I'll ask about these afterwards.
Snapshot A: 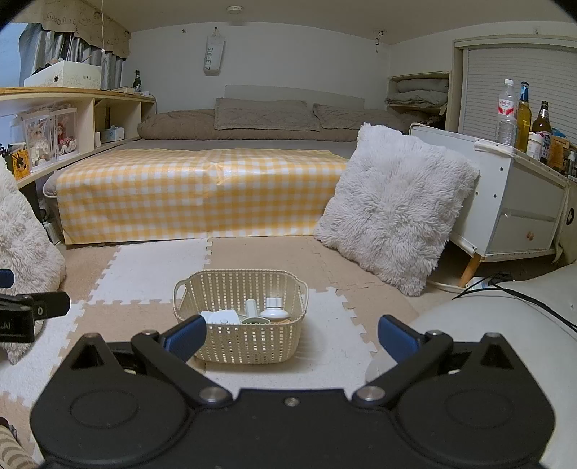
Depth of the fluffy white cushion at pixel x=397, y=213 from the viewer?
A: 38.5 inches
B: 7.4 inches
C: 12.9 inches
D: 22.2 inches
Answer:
D
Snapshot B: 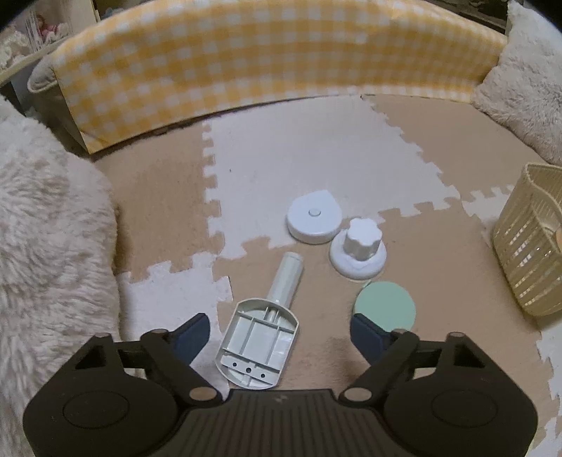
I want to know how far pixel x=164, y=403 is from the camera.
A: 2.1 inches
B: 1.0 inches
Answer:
A
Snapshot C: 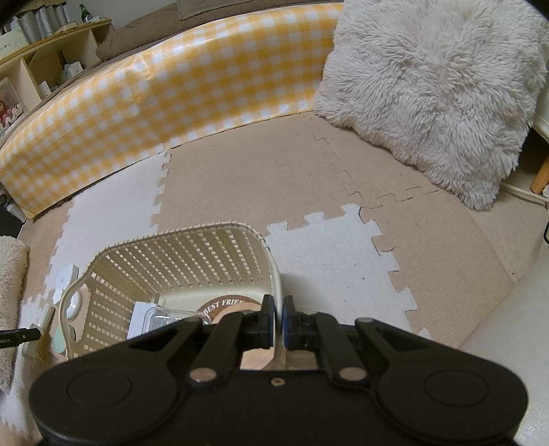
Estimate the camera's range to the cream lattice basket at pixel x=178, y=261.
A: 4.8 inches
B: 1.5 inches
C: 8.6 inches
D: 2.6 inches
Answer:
C
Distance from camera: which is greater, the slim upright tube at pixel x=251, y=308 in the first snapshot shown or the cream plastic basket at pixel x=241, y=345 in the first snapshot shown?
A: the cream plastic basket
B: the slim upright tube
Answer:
B
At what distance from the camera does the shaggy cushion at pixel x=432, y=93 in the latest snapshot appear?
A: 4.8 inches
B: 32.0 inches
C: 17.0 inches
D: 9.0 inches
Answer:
D
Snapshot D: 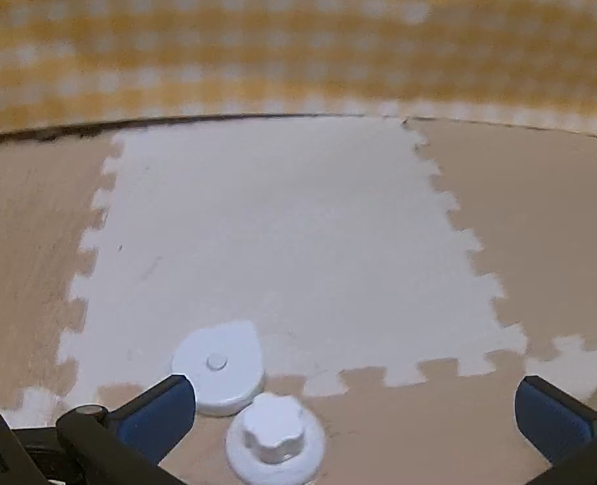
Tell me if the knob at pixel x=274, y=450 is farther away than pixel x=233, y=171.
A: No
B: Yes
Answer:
A
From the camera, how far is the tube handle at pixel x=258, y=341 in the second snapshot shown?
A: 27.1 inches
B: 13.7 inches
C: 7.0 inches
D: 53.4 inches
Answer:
C
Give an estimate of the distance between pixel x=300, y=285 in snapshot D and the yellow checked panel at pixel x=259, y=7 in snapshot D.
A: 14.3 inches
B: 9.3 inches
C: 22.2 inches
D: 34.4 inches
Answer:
B
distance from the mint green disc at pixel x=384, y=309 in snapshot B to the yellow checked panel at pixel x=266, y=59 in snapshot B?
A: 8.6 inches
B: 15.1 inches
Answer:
B
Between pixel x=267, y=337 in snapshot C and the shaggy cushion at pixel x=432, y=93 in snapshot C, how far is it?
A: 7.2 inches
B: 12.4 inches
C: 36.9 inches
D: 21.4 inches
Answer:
B
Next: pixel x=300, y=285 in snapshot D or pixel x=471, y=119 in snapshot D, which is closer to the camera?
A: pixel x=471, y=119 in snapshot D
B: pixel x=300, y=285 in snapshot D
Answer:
B
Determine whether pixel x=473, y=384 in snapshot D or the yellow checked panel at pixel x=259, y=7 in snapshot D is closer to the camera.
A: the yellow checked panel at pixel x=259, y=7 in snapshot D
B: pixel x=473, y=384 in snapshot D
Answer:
B
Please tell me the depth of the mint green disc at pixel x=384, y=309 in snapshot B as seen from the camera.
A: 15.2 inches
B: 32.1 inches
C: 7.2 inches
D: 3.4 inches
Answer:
C
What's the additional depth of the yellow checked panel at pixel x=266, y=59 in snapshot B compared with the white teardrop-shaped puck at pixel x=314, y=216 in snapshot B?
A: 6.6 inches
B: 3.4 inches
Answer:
B
